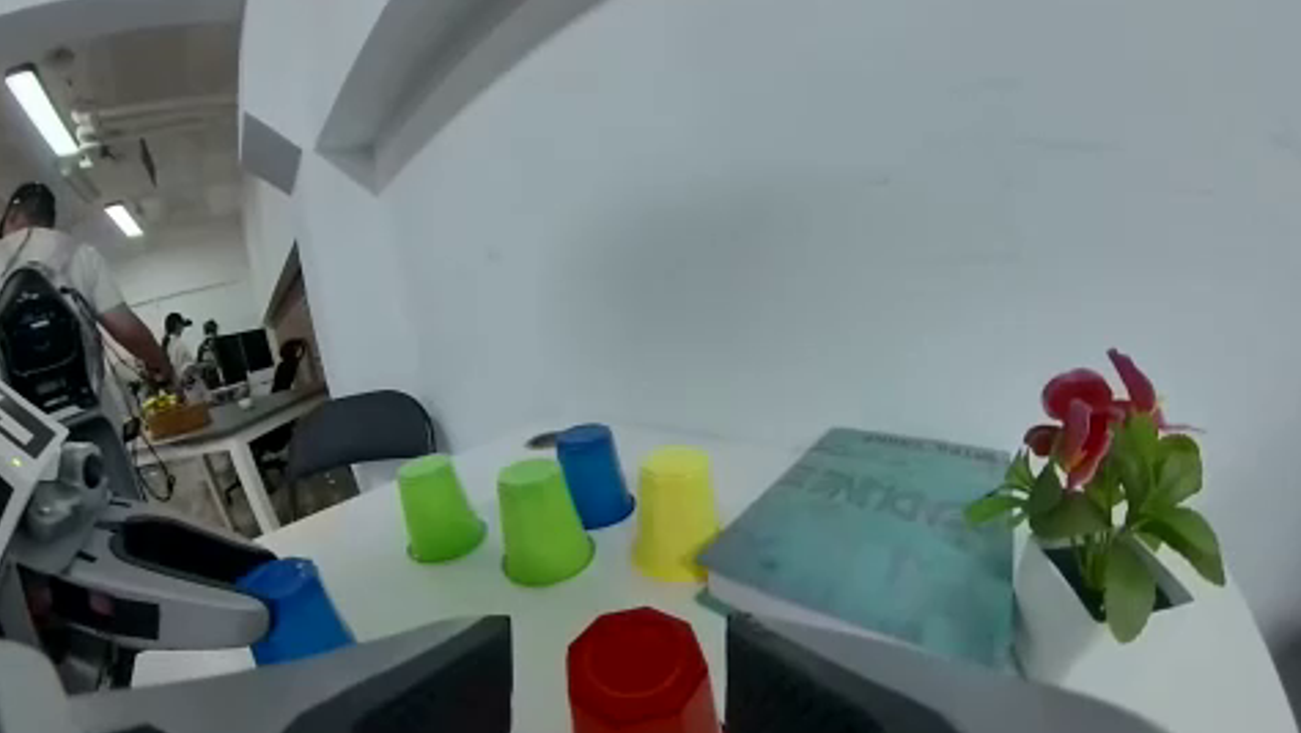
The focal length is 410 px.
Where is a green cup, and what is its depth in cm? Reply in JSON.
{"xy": [547, 547], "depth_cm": 28.2}
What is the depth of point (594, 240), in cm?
53.6
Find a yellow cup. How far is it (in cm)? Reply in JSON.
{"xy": [682, 517], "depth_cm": 26.4}
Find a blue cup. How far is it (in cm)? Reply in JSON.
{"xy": [583, 448], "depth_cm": 33.6}
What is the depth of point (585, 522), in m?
0.35
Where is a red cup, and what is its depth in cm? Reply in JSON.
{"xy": [643, 660], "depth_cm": 9.8}
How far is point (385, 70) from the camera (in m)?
0.62
